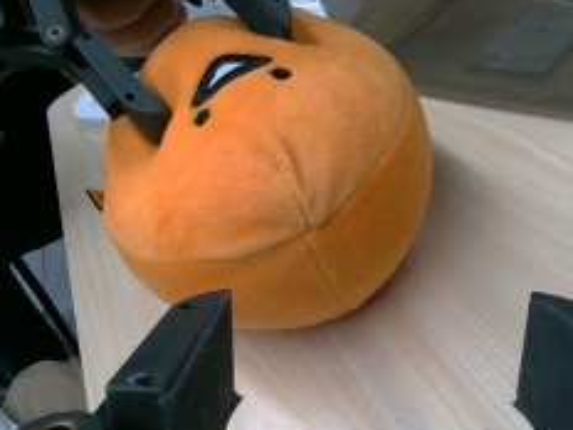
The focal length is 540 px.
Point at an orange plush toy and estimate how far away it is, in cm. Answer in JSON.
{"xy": [265, 208], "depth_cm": 15.1}
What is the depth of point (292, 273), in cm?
16.3
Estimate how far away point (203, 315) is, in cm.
9.2
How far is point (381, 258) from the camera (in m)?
0.176
